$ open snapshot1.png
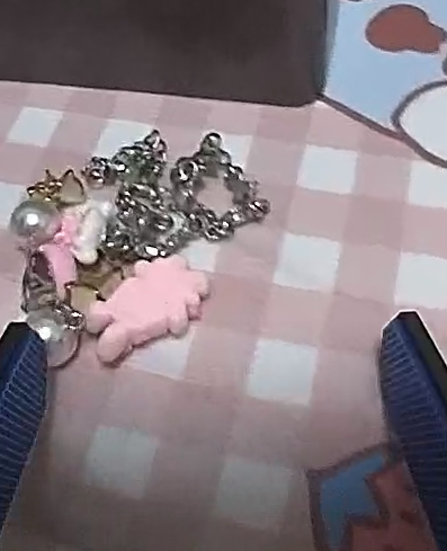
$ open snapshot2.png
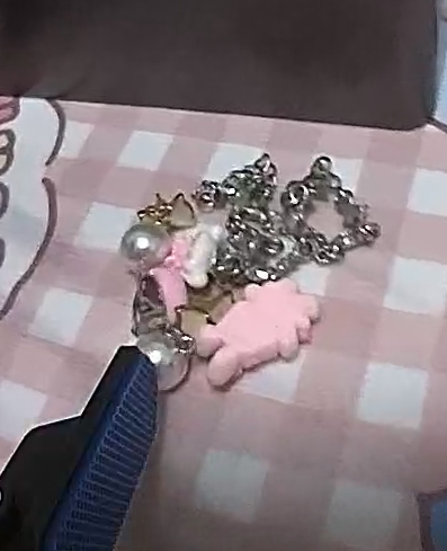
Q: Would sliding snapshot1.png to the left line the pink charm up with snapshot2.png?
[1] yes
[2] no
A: 2
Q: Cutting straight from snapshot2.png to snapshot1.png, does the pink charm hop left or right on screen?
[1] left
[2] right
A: 1
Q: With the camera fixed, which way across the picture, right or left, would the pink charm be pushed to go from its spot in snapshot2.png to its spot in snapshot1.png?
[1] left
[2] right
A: 1
